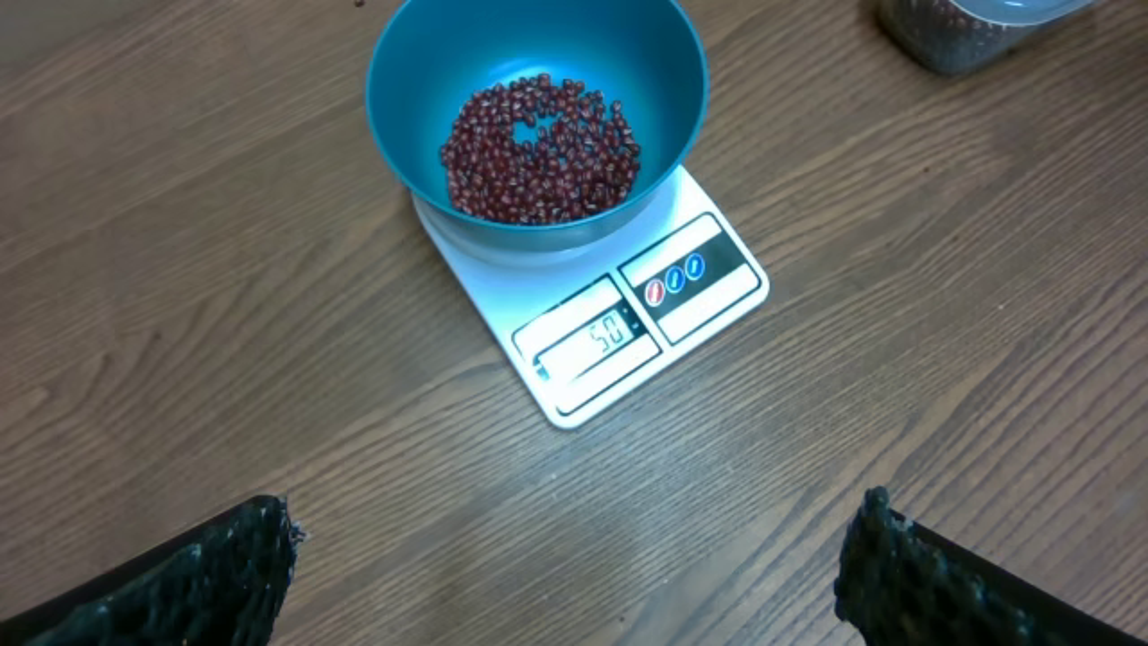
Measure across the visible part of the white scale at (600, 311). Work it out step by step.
Physical size ≈ 14.9 cm
Edge pixels: (486, 319), (693, 180)
Size in pixels = √((693 - 486)² + (319 - 180)²) = 249 px
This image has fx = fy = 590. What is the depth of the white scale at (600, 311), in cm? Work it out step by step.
Distance from the camera = focal length · physical size / size in pixels = 590 · 14.9 / 249 = 35.3 cm
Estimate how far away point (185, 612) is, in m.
0.071
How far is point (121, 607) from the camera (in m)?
0.061
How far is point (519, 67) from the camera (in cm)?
35.1
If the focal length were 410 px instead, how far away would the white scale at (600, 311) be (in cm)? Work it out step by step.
Distance from the camera = focal length · physical size / size in pixels = 410 · 14.9 / 249 = 24.5 cm
